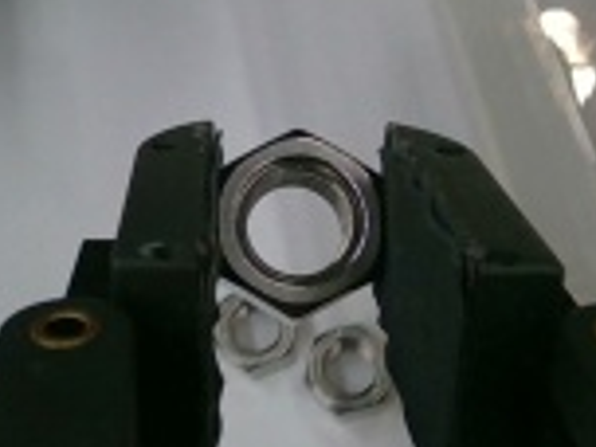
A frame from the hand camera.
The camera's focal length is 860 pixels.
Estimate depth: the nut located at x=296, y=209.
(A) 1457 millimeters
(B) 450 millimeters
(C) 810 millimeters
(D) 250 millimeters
D
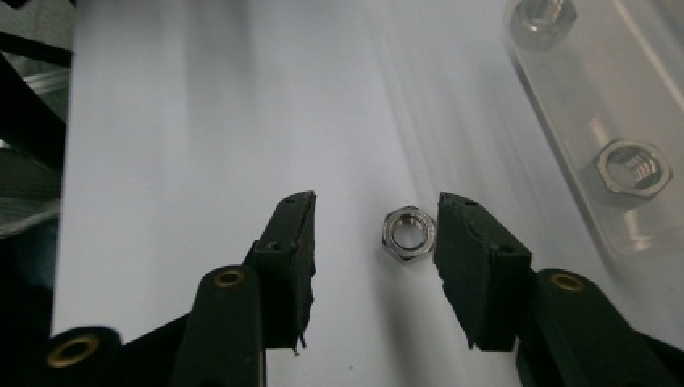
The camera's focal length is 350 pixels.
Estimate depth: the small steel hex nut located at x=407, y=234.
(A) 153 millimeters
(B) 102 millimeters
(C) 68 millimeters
A
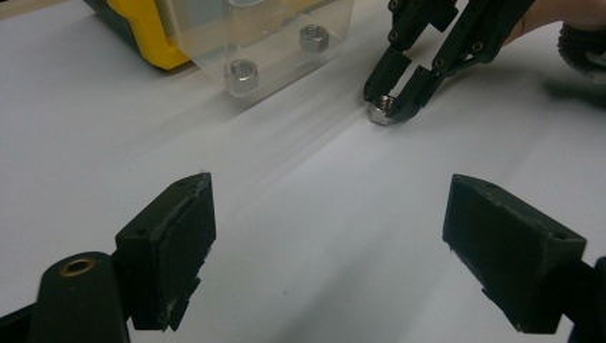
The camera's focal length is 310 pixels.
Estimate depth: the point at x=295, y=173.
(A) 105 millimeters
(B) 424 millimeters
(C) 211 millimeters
C
